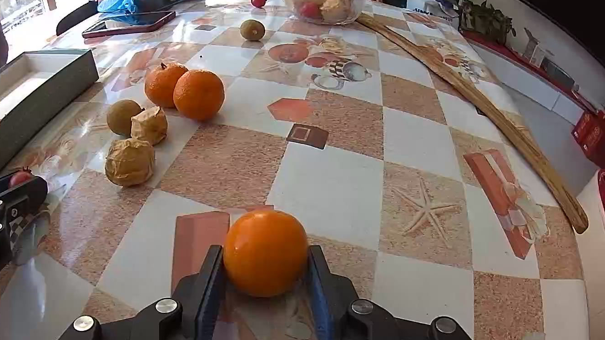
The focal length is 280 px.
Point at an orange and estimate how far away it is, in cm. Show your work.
Position in the image: (266, 245)
Edges: (223, 251), (306, 256)
Span in the image = sqrt((306 - 223)^2 + (256 - 251)^2) = 83 px
Real span: about 3.3 cm
Distance = focal length * real span / span in the image = 280 * 3.3 / 83 = 11.1 cm
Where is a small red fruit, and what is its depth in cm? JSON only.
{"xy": [24, 175], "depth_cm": 13.6}
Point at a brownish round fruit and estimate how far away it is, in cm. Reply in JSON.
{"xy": [120, 116], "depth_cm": 17.2}
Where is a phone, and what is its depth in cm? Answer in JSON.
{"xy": [115, 23], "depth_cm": 36.2}
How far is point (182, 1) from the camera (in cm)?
44.2
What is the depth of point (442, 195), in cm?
15.3
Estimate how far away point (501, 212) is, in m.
0.143
